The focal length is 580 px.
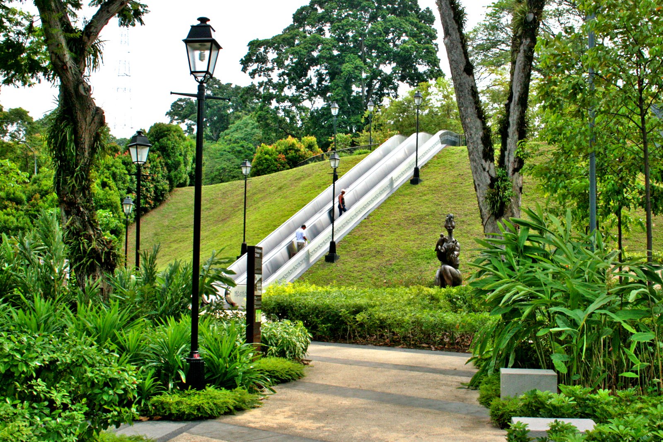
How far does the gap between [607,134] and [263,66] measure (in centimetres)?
5822

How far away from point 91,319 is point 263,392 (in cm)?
237

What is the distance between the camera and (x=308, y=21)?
213 feet

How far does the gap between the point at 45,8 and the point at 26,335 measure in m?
7.65

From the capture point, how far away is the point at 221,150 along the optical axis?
65.9 metres

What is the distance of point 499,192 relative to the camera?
40.1 ft

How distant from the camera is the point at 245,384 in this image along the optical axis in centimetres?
755

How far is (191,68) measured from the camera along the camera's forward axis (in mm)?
7801

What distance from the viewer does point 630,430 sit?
3.86 metres

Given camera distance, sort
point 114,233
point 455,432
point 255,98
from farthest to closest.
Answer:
1. point 255,98
2. point 114,233
3. point 455,432

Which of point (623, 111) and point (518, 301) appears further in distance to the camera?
point (623, 111)

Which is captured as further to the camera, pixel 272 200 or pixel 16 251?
pixel 272 200

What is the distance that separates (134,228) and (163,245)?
655cm

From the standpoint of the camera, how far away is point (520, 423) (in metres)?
4.21

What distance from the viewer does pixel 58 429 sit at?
13.5ft

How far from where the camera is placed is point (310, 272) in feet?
79.7

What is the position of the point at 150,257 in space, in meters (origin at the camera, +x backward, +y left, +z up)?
(-9.33, 2.90, -0.59)

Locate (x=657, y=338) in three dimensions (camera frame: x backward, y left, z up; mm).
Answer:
(-5590, -3122, -1129)

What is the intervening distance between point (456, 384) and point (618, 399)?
3.21 metres

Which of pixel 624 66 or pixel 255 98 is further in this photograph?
pixel 255 98

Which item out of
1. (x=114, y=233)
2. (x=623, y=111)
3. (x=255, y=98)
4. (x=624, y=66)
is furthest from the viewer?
(x=255, y=98)

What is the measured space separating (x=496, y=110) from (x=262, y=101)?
1201 inches

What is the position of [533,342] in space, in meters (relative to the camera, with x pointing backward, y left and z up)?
(-6.93, -2.40, -1.44)
